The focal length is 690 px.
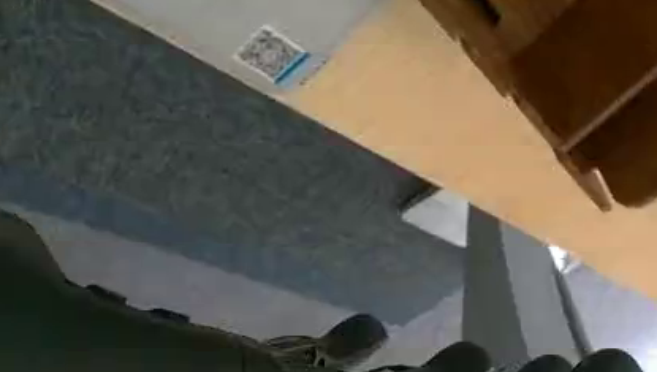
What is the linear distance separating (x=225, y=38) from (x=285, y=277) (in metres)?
1.720

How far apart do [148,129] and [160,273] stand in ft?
1.797

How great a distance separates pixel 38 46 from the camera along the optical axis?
1276 mm

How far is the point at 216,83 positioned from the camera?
4.508ft

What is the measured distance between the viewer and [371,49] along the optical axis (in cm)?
33.6

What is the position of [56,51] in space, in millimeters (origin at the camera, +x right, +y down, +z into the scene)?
(-457, -231, 1286)

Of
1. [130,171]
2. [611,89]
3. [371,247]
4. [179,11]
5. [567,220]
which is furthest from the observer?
[371,247]

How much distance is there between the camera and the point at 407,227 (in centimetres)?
185.7

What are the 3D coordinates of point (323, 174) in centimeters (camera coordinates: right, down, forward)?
(-0.4, -2.6, 163.8)

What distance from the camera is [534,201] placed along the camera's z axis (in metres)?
0.459

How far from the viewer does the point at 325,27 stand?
0.293 m

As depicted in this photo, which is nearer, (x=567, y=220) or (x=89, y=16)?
(x=567, y=220)

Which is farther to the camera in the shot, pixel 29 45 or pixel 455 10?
pixel 29 45

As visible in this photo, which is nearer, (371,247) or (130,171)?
(130,171)

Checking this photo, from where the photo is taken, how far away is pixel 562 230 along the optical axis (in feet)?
1.619

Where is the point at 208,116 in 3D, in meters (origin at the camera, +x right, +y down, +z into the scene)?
(-0.231, -0.139, 1.444)

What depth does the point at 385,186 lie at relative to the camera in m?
1.694

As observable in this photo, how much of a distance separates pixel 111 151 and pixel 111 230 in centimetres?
28.6

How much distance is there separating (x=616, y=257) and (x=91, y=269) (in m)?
1.545

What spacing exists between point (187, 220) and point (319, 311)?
611 millimetres

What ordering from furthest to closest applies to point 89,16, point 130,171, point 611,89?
point 130,171 > point 89,16 > point 611,89

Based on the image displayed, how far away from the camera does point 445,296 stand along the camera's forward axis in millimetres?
2209

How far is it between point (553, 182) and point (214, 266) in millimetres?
1536
